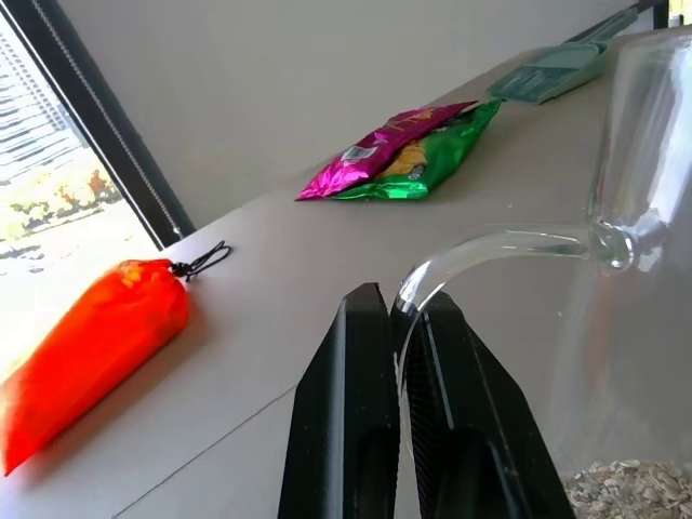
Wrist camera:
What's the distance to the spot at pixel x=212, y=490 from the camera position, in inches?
9.0 inches
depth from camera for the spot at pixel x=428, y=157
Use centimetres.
44.2 centimetres
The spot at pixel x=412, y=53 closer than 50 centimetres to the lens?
No
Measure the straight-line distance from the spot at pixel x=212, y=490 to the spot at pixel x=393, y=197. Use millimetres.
321 millimetres
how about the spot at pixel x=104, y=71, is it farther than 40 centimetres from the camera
Yes
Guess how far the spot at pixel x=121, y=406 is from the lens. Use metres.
0.330 metres
